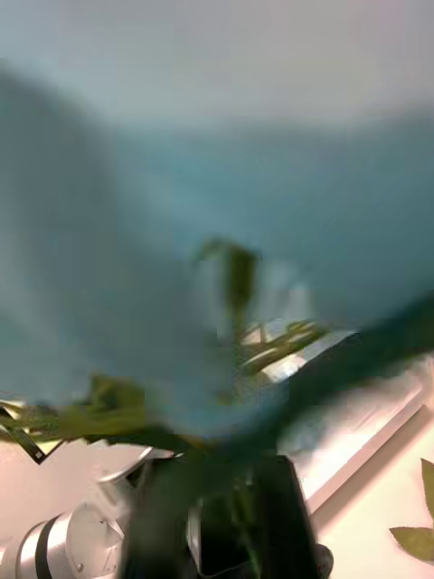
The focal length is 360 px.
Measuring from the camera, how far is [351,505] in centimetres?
48.4

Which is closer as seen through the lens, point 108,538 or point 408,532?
point 108,538

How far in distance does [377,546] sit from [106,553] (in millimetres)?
312

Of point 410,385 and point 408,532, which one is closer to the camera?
point 408,532

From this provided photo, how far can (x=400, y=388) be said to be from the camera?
0.587 m

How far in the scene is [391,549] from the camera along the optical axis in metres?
0.403

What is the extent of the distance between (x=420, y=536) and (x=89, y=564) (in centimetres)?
35.3

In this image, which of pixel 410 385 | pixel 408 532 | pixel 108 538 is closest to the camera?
pixel 108 538

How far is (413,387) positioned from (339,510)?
212 mm

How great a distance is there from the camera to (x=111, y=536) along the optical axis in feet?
1.127

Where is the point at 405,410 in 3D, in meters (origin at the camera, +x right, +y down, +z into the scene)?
(0.282, 0.175, 0.515)

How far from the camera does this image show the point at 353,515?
46.9cm

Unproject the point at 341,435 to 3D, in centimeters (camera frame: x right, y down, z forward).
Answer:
(21.7, 24.4, 59.4)

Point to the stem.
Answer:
[237,488]

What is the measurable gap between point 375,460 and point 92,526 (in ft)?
1.310

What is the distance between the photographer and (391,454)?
1.668 feet

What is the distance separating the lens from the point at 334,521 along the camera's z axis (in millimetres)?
478

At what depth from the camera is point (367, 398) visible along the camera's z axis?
626 millimetres
